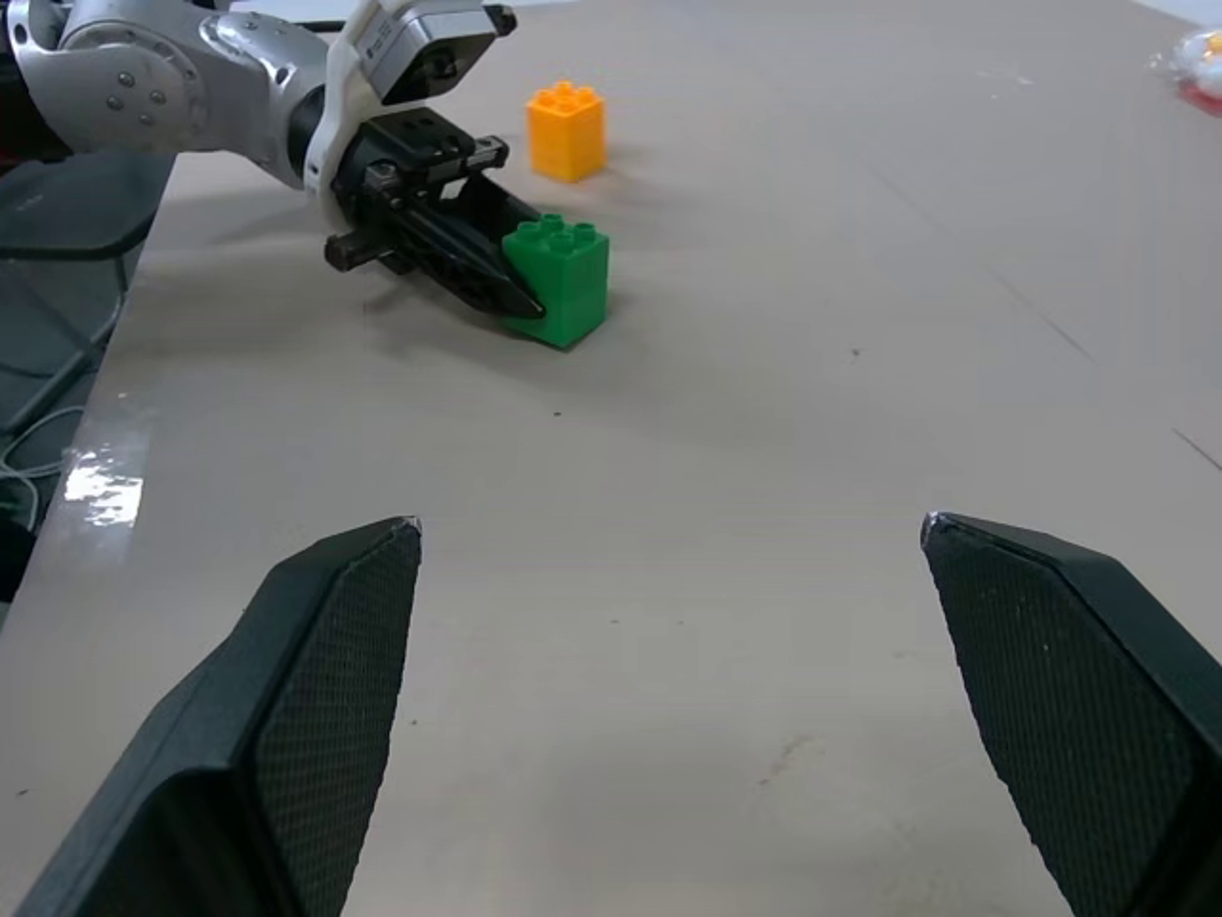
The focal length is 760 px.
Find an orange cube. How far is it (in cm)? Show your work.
Pixel: (568, 130)
Edges: (566, 81), (566, 182)
Apparent span = 182 − 81 = 101 px
Physical span ≈ 5.1 cm
Depth = focal length × physical span ÷ apparent span = 760 × 5.1 ÷ 101 = 38.4 cm
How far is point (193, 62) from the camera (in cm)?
29.5
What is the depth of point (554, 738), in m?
0.189
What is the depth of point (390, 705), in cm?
8.9
